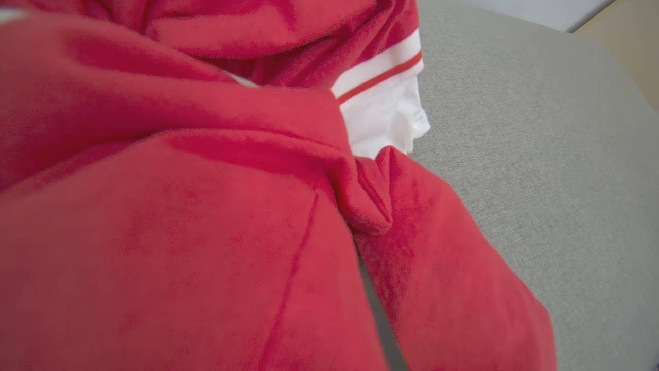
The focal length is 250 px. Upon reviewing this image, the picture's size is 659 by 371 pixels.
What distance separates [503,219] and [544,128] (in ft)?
0.313

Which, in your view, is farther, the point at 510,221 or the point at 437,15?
the point at 437,15

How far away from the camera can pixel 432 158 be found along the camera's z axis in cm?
14.2

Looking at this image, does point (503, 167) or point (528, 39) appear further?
point (528, 39)

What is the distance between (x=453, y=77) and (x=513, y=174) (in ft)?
0.254

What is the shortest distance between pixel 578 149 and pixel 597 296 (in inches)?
4.23

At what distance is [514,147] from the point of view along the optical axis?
6.35 inches

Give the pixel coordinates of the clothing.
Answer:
(206, 206)

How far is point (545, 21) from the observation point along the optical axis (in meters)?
0.574

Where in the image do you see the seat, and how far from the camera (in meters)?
(541, 154), 0.166 meters

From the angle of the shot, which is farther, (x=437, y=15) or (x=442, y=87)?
(x=437, y=15)

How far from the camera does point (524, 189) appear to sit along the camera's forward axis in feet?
0.494

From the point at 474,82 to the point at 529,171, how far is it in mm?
73

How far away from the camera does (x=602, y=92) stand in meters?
0.227

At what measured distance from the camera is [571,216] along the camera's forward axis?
0.154 metres

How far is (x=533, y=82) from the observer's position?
0.197 m

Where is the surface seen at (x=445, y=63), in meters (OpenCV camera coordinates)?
(0.084, -0.101, 0.175)

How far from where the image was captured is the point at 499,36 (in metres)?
0.211

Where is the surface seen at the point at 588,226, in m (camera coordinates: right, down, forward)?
(0.171, 0.013, 0.155)
